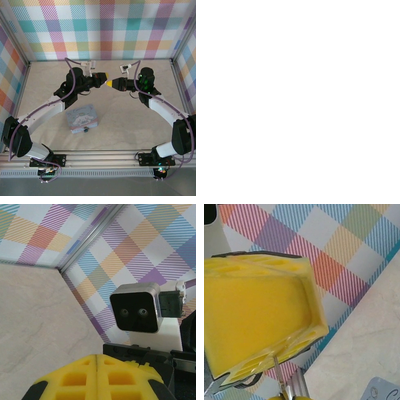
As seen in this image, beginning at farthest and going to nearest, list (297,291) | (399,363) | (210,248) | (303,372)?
(303,372)
(399,363)
(210,248)
(297,291)

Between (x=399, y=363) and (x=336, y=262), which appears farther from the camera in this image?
(x=336, y=262)

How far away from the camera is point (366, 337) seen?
0.598m

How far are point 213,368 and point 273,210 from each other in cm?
65.4

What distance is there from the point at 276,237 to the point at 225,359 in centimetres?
65.0

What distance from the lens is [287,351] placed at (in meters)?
0.096

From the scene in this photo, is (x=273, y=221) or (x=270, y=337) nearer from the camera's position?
(x=270, y=337)

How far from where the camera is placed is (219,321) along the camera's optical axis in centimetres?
7.6

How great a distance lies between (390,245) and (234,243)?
1.482 ft

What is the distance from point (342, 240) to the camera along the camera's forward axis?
2.390 feet

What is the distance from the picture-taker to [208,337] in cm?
7.7

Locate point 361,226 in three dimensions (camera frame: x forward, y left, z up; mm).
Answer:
(726, -169, 212)

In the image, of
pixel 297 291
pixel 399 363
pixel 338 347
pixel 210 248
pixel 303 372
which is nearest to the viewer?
pixel 297 291

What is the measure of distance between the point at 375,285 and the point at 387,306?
11.6 cm

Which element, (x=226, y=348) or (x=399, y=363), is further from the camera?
(x=399, y=363)

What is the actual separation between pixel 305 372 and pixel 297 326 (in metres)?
0.760

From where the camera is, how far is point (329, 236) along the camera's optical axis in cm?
71.9

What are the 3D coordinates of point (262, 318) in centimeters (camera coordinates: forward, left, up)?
(7.4, 1.2, -0.5)

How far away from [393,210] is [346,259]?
184mm

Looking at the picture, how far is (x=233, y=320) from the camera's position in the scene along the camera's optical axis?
0.075 metres

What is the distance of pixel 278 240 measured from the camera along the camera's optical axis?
0.698 m

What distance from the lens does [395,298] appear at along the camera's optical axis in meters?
0.587

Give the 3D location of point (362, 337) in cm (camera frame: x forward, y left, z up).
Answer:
(61.2, -14.8, -8.8)
